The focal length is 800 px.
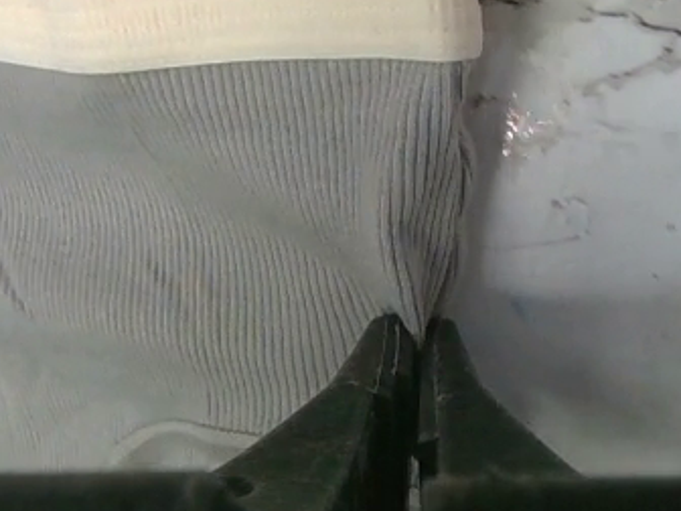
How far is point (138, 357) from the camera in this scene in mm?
190

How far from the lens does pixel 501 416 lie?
3.73 inches

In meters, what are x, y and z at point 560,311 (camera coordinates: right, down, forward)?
(0.039, 0.010, 0.138)

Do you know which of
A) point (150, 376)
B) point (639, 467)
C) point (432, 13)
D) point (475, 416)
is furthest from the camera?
point (150, 376)

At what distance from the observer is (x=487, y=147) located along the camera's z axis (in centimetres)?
13.2

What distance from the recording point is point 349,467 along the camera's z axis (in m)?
0.081

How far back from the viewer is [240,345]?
17.4 centimetres

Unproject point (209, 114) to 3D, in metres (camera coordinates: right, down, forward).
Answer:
(-0.023, -0.026, 0.149)

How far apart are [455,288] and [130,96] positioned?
0.234 ft

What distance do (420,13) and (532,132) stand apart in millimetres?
27

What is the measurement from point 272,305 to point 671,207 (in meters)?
0.082

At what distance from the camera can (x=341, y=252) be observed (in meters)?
0.152

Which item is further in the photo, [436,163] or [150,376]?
[150,376]

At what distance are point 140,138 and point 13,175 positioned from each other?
40 millimetres

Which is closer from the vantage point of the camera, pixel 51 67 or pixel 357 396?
pixel 357 396

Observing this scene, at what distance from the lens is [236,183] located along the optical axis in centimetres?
15.5

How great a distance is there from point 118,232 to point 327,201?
0.054 meters

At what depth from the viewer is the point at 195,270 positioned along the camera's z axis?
0.563ft

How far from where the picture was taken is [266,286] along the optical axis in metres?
0.165

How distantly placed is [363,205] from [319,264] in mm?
20

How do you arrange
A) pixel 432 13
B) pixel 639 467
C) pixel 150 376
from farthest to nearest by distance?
pixel 150 376
pixel 639 467
pixel 432 13

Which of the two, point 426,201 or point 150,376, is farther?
point 150,376

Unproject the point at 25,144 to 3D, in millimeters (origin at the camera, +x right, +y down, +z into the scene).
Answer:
(-66, -24, 178)
